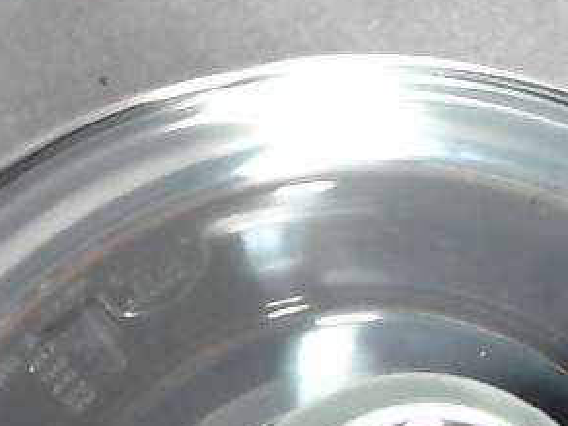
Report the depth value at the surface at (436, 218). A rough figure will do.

Looks like 21cm.

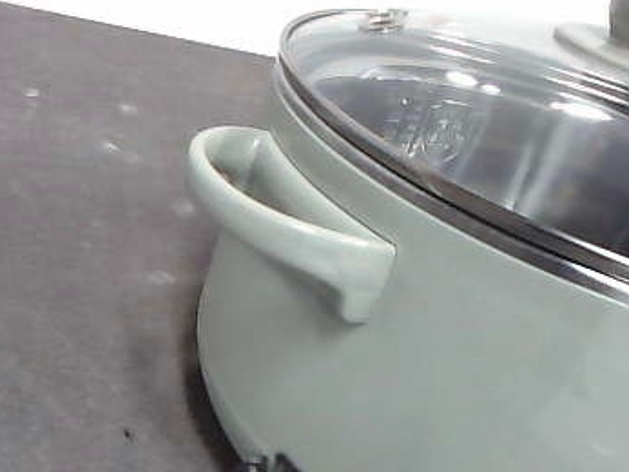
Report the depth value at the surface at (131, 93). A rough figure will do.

Looks like 61cm.

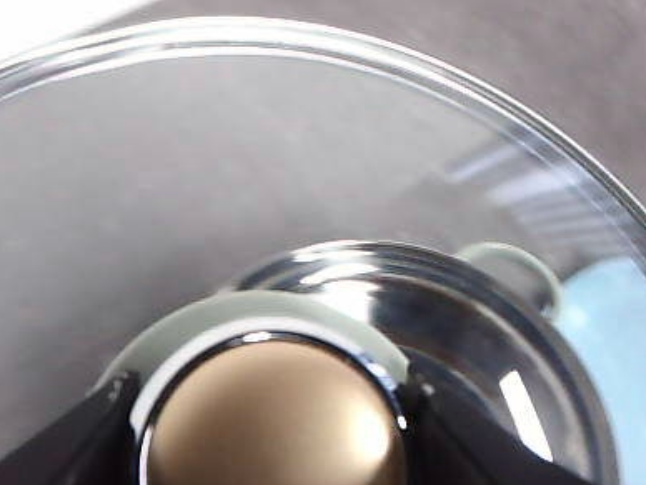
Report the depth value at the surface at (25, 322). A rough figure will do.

Looks like 50cm.

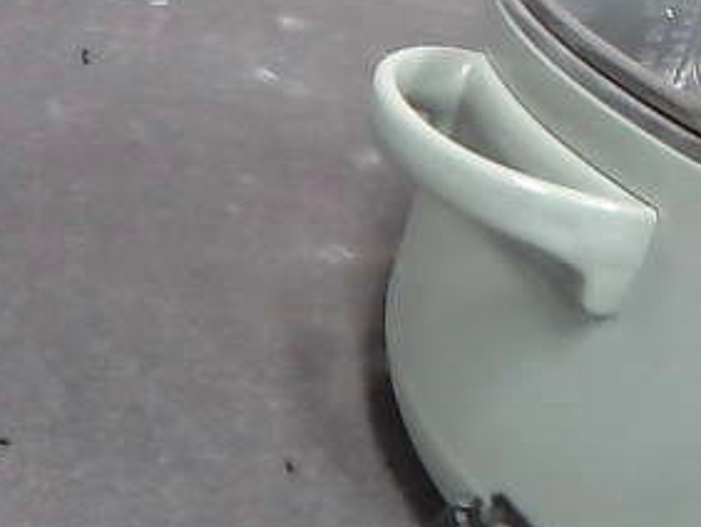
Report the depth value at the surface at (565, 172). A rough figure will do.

Looks like 22cm.

